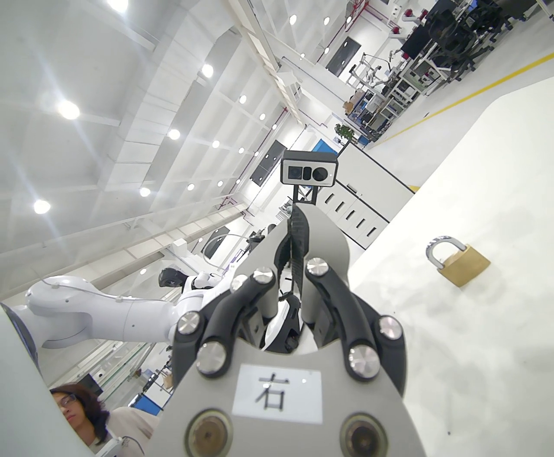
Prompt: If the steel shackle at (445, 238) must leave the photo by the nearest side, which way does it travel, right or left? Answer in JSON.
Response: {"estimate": "right"}

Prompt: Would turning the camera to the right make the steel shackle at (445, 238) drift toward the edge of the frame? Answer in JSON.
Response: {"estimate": "no"}

